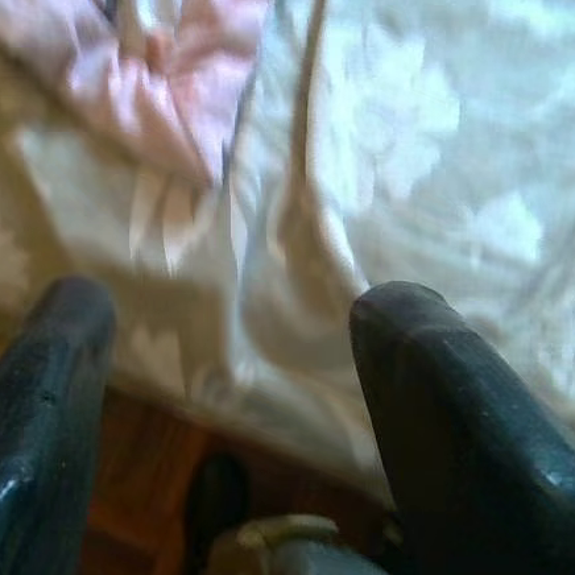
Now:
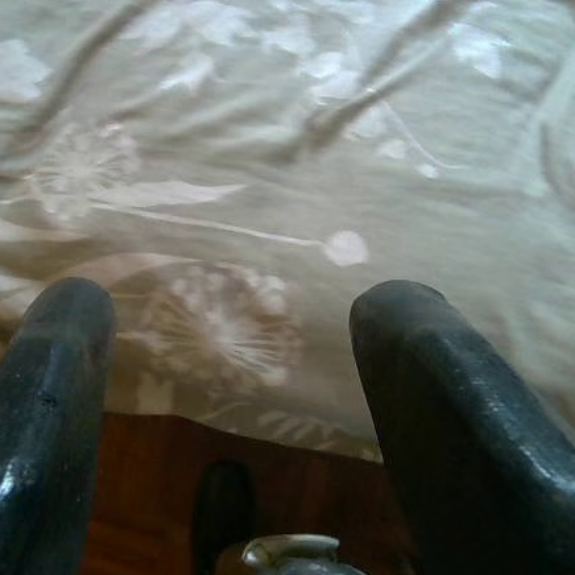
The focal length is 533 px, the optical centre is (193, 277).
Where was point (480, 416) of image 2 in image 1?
on the gripper
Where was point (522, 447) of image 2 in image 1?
on the gripper
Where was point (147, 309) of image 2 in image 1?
out of view
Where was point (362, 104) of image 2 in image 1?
out of view
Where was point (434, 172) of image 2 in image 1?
out of view
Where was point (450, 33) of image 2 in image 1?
out of view
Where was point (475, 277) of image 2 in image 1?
out of view
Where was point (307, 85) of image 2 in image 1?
out of view
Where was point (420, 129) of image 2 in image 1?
out of view
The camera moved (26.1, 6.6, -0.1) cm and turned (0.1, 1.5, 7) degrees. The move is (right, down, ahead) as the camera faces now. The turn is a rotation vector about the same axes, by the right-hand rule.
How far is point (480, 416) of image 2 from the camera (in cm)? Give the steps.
Same point in image 1: it moves with the camera, so can't triangulate
Depth ≈ 6.2 cm
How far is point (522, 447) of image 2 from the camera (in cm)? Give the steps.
Same point in image 1: it moves with the camera, so can't triangulate
Depth ≈ 5.8 cm
